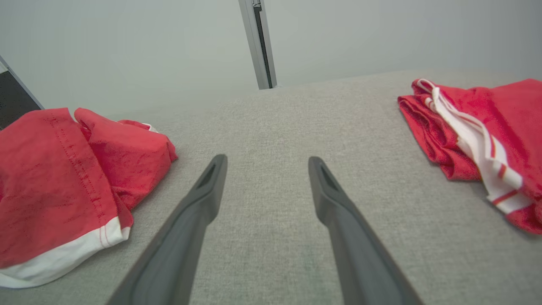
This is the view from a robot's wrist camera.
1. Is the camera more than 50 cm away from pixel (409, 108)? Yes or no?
no
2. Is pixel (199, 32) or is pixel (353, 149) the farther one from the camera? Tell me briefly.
Pixel (199, 32) is deeper.
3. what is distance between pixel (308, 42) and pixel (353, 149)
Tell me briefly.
Close to 51.9 cm.
